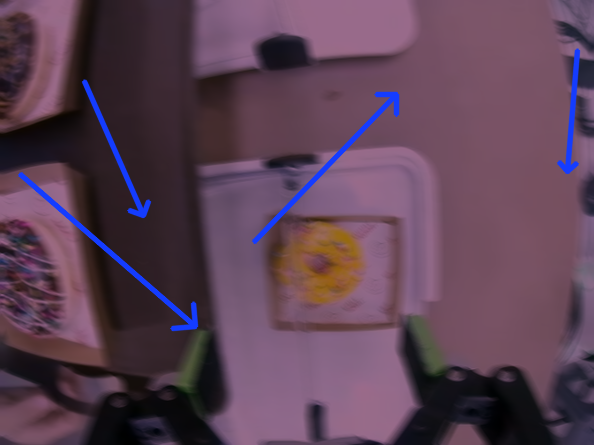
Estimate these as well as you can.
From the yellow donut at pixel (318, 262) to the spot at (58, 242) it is 255 millimeters.
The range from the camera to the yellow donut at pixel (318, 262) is 360 millimeters.
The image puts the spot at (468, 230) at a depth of 377 millimeters.
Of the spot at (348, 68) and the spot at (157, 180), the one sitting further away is the spot at (348, 68).
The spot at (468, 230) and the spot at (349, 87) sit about 223 millimeters from each other.
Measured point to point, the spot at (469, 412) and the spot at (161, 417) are 96 millimeters apart.
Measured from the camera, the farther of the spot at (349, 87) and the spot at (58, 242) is the spot at (349, 87).
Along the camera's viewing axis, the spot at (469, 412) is 88 millimeters out.
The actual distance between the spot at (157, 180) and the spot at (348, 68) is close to 267 millimeters.
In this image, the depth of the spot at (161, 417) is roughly 82 millimeters.
